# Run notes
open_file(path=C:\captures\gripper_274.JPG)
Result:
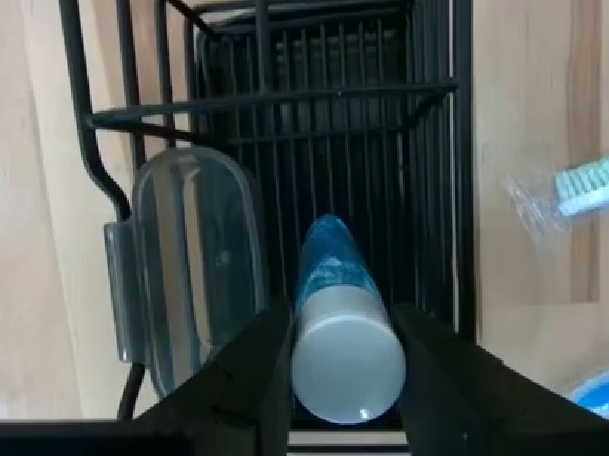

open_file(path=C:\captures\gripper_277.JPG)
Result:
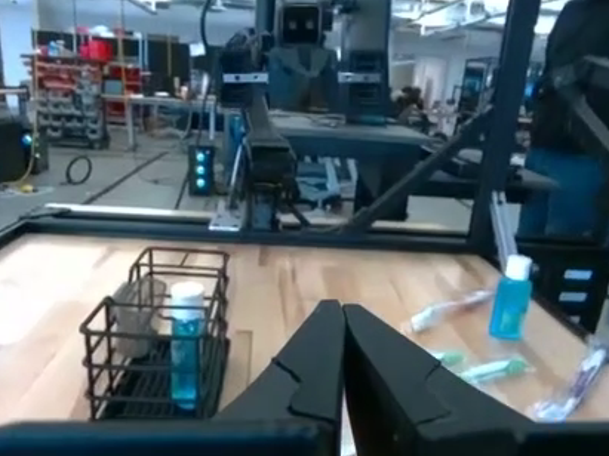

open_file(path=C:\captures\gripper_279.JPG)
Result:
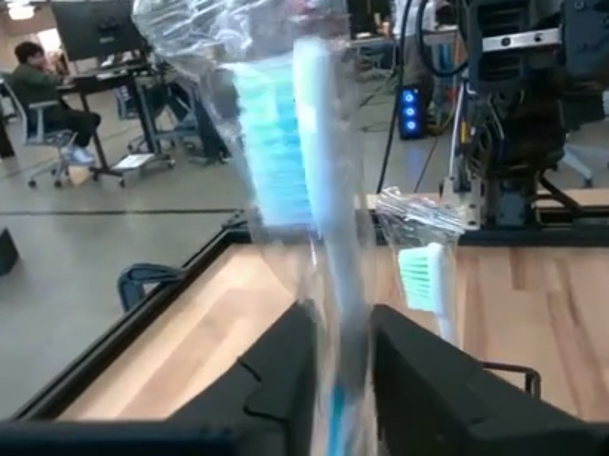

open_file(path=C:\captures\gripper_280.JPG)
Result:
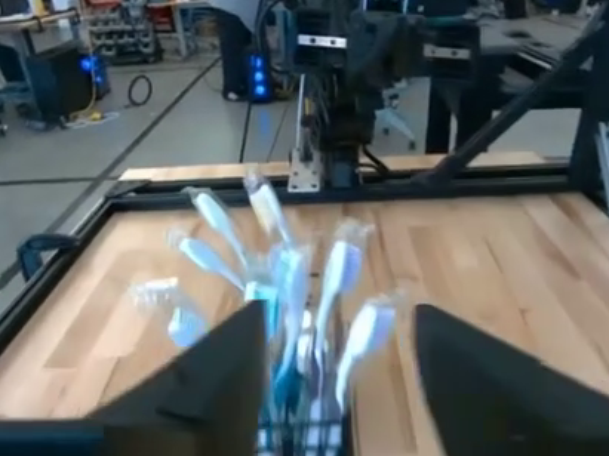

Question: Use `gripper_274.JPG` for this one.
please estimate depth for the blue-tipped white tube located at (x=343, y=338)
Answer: About 0.084 m.

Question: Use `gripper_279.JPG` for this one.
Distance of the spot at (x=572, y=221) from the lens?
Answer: About 0.566 m.

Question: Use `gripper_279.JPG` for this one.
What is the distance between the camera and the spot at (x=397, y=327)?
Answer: About 0.089 m.

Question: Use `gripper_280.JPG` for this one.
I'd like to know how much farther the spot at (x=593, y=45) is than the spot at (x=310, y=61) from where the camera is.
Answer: About 0.103 m.

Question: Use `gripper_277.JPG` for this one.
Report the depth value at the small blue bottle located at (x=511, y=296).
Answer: About 0.527 m.

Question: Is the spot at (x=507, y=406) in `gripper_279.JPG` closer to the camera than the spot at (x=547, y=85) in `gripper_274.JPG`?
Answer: Yes.

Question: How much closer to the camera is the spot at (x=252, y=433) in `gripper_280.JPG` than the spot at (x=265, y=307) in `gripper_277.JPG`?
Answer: 0.490 m.

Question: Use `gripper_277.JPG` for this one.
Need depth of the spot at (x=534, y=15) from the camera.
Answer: About 0.692 m.

